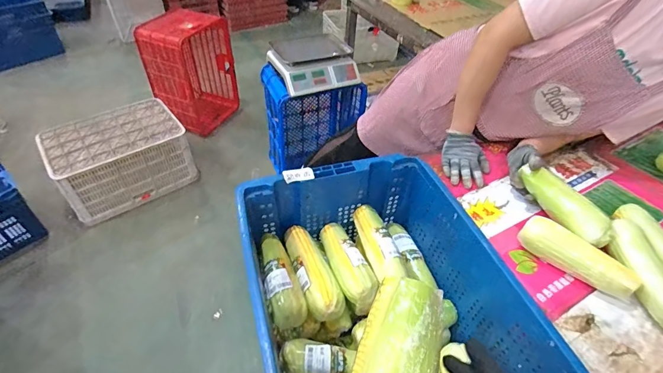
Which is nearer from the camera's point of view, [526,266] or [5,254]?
[526,266]

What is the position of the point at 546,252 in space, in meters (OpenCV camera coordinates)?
(0.389, 0.120, 0.642)

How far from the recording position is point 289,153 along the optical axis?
209.9cm

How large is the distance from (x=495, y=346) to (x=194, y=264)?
1541 mm

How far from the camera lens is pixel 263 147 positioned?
2.538 m

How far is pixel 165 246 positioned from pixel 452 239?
5.078 ft

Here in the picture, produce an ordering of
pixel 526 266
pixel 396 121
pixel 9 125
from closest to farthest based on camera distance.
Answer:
1. pixel 526 266
2. pixel 396 121
3. pixel 9 125

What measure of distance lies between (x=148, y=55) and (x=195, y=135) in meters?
0.543

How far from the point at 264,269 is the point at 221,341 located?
92.1cm

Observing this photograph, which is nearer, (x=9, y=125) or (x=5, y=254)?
(x=5, y=254)

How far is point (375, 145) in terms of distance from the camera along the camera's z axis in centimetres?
114.3

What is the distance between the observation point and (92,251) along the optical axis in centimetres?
169.4

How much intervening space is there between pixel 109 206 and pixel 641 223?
2.025 m

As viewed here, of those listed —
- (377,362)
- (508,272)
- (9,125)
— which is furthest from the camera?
(9,125)

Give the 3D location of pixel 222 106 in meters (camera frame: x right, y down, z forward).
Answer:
(-0.746, -0.548, 2.419)

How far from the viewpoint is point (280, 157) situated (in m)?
1.909

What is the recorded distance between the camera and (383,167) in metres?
0.744

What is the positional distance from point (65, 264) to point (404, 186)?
168.7 cm

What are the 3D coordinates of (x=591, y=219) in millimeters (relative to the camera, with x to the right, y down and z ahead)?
(476, 61, 649)

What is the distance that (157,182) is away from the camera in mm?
1879

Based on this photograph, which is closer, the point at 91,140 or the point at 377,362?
the point at 377,362

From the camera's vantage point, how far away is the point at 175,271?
1.781m

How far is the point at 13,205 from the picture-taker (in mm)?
1520
